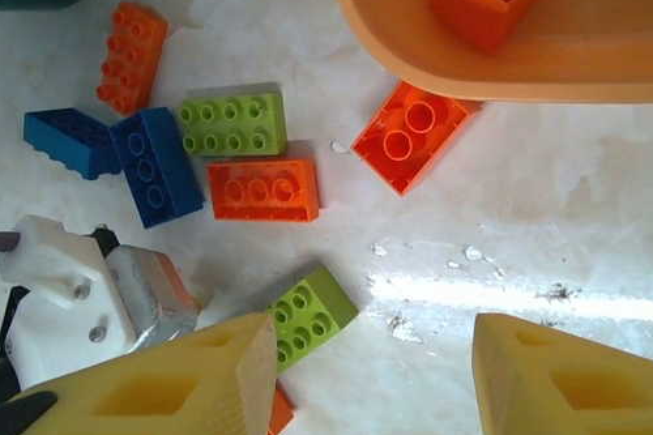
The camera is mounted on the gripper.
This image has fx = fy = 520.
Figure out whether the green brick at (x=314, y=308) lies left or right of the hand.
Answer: left
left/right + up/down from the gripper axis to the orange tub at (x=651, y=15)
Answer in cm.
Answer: right 10.1, up 3.4
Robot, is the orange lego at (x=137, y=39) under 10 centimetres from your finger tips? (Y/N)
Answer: N
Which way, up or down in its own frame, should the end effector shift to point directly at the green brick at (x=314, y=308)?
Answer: down
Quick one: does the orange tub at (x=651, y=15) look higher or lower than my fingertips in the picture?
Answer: higher
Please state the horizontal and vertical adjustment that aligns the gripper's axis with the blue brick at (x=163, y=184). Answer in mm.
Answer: left 118, down 76
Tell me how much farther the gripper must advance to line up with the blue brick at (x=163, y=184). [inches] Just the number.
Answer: 7.3
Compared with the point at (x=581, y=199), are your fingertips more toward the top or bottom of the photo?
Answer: bottom
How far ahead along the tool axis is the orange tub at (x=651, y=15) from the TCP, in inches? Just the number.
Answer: 4.6
